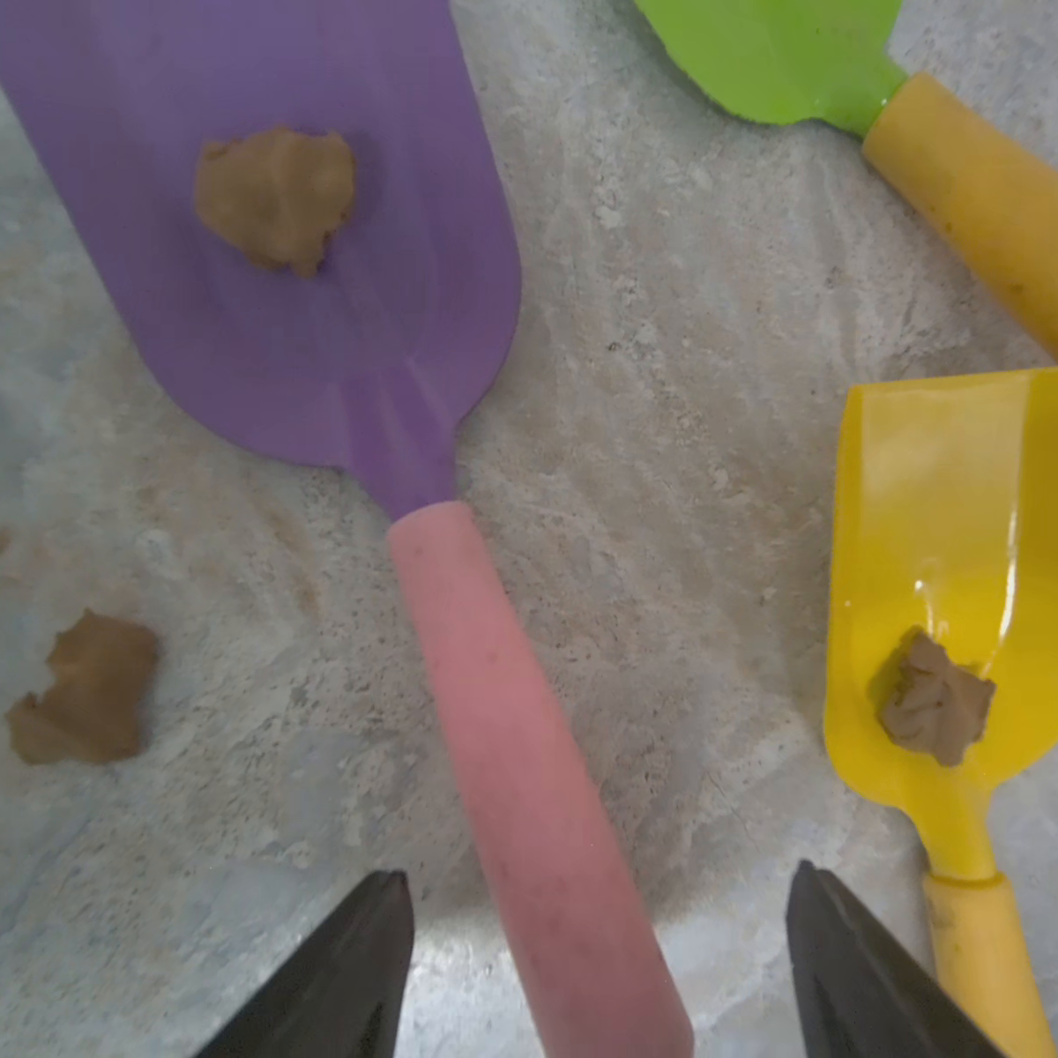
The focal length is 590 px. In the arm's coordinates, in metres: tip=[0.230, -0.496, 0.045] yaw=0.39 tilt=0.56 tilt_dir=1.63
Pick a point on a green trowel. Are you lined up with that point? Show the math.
Green trowel: pixel (787, 60)
Where the gripper would land: (603, 892)
Error right in the picture: about 0.046 m
Error up in the picture: about 0.156 m
Picture right, in the arm's axes = (cos(yaw), sin(yaw)) = (cos(0.39), sin(0.39)) = (0.925, 0.380)
Picture up, in the arm's axes = (-sin(yaw), cos(yaw)) = (-0.380, 0.925)
Move = error right * picture right + error up * picture up = 0.046 * (0.925, 0.380) + 0.156 * (-0.380, 0.925) = (-0.017, 0.162) m
New position = tip + move = (0.230, -0.496) + (-0.017, 0.162) = (0.213, -0.334) m
Distance to move = sqrt((-0.017)^2 + 0.162^2) = 0.163 m
Lined up (within 0.02 m)? 0.163 >= 0.02, so no
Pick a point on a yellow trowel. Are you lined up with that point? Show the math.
Yellow trowel: pixel (981, 465)
Where the gripper would land: (603, 892)
Error right in the picture: about 0.084 m
Error up in the picture: about 0.070 m
Picture right, in the arm's axes = (cos(yaw), sin(yaw)) = (cos(0.39), sin(0.39)) = (0.925, 0.380)
Picture up, in the arm's axes = (-sin(yaw), cos(yaw)) = (-0.380, 0.925)
Move = error right * picture right + error up * picture up = 0.084 * (0.925, 0.380) + 0.070 * (-0.380, 0.925) = (0.051, 0.097) m
New position = tip + move = (0.230, -0.496) + (0.051, 0.097) = (0.281, -0.399) m
Distance to move = sqrt(0.051^2 + 0.097^2) = 0.110 m
Lined up (within 0.02 m)? 0.110 >= 0.02, so no
